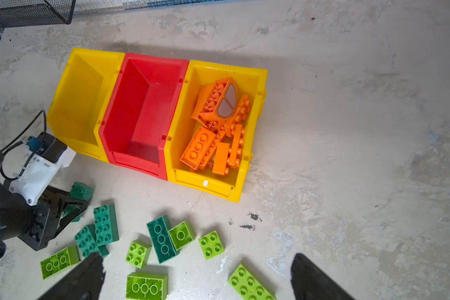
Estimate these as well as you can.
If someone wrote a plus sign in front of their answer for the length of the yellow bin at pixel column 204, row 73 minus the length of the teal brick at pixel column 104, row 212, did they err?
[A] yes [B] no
[B]
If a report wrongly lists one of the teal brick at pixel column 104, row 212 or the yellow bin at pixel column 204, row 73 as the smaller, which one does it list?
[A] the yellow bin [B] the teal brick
[A]
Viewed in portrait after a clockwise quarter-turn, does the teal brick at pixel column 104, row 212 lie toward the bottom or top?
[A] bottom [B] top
[B]
